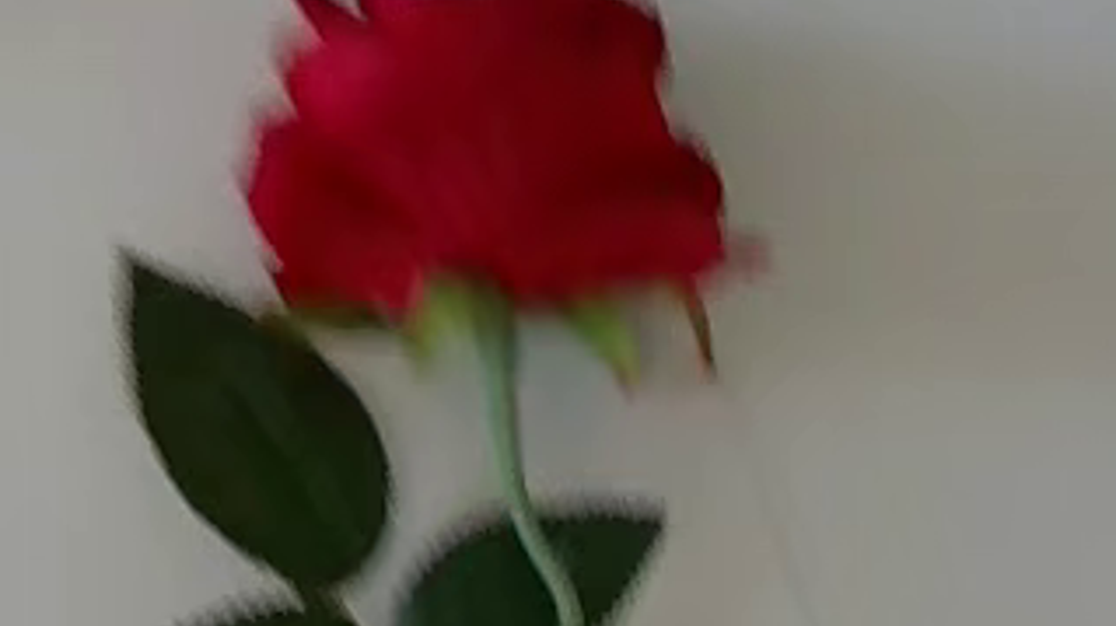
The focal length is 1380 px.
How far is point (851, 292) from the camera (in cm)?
29.5
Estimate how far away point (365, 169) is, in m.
0.219
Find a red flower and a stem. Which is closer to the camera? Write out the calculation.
Red flower: at (523, 131), depth ≈ 21.7 cm
Stem: at (498, 347), depth ≈ 26.0 cm
Comparison: 21.7 < 26.0
Closer to the camera: red flower
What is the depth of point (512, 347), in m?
0.267
